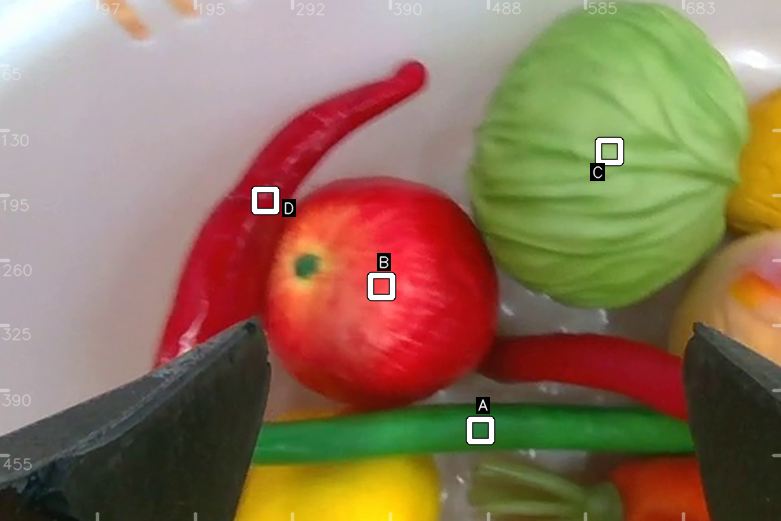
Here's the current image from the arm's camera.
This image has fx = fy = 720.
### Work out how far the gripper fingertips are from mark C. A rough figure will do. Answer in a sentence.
I'd put it at 8 centimeters.

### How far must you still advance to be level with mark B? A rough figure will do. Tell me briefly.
Around 4 centimeters forward.

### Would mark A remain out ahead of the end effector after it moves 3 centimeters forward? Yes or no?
No.

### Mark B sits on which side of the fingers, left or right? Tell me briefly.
Easy: left.

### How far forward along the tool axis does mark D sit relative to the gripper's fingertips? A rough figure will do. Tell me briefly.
6 centimeters from the fingertips.

